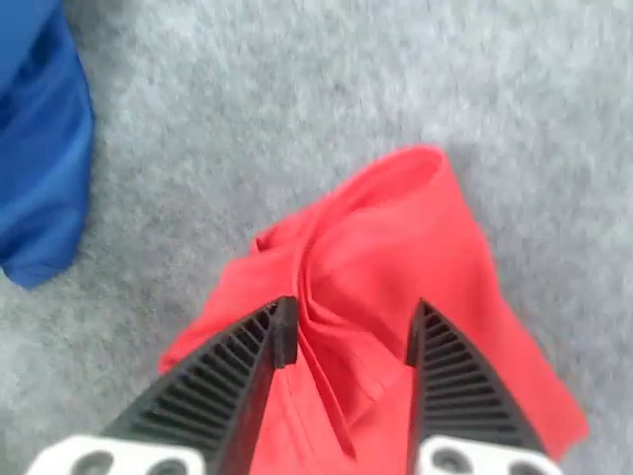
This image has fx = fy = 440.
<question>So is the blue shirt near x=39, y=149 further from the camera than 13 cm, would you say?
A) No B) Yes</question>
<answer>B)</answer>
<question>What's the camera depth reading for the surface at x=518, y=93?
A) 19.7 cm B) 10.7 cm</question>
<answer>A)</answer>
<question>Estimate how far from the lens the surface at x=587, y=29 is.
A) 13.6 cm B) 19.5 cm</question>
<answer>B)</answer>
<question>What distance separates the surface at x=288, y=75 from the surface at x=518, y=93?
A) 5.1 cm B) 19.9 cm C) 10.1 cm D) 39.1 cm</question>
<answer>C)</answer>
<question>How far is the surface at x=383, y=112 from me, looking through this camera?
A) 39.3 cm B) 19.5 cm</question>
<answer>B)</answer>
